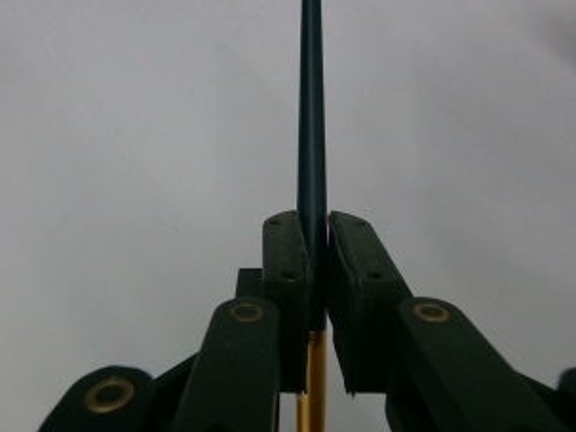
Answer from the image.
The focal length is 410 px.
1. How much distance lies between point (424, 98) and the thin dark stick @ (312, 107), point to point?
11.2 centimetres
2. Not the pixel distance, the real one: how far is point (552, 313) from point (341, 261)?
12.1 centimetres
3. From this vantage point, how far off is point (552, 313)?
15.9 centimetres
